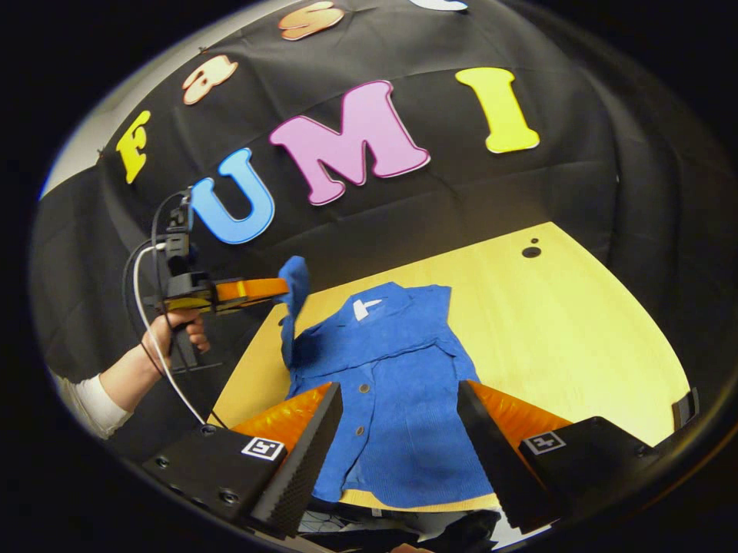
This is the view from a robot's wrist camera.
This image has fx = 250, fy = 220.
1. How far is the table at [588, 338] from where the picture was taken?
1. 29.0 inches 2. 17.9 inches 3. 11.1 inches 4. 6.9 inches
3. 11.1 inches
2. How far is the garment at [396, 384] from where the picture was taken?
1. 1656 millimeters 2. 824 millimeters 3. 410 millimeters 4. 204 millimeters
3. 410 millimeters
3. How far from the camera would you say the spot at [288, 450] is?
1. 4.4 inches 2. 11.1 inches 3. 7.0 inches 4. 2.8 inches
4. 2.8 inches
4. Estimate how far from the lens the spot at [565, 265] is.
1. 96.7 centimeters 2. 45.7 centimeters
2. 45.7 centimeters
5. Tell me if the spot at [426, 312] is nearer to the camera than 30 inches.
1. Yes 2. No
1. Yes
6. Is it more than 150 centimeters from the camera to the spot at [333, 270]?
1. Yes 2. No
2. No
